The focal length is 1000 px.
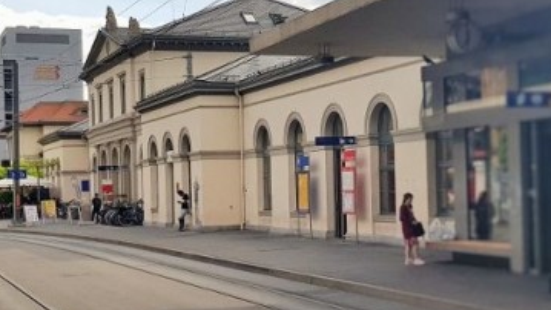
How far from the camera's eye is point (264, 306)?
608 inches

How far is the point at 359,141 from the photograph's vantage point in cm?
2731

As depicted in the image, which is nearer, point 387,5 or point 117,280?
point 387,5

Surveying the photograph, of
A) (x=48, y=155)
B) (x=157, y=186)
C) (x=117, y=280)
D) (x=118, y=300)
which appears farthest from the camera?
(x=48, y=155)

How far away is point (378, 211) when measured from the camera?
26.9 m

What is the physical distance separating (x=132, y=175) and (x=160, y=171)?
6.93 m

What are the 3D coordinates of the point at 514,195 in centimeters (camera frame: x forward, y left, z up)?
(1699, -408, -69)

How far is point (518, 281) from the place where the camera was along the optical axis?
15.8 meters

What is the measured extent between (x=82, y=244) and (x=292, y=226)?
307 inches

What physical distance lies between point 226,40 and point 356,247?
24.9 metres

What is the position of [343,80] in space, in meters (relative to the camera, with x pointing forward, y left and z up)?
(28.72, -1.94, 2.13)

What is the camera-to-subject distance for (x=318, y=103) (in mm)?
30597

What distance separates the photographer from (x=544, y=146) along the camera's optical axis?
16.7m

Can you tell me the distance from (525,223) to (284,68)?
1728 cm

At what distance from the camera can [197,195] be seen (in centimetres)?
3952

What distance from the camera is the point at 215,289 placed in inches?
721

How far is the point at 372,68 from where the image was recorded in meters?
26.9

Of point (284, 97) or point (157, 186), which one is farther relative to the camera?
point (157, 186)

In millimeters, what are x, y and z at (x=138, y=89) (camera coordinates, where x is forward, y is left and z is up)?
(51267, 6947, 3313)

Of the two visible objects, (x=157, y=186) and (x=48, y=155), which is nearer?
(x=157, y=186)

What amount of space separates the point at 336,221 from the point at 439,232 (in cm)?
979

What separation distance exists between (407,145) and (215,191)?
15.2m

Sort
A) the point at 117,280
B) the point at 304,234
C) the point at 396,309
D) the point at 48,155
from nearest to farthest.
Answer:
the point at 396,309
the point at 117,280
the point at 304,234
the point at 48,155
